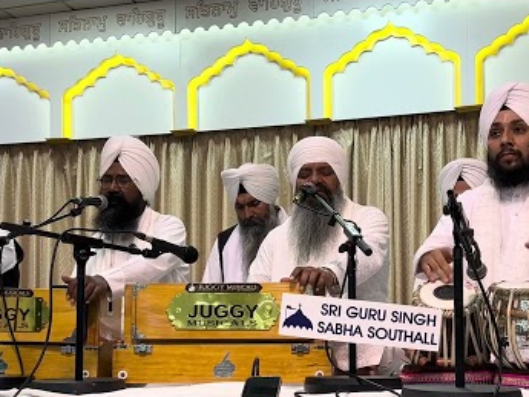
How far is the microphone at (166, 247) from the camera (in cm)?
224.0
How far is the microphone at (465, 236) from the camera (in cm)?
163.2
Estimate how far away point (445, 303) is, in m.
2.16
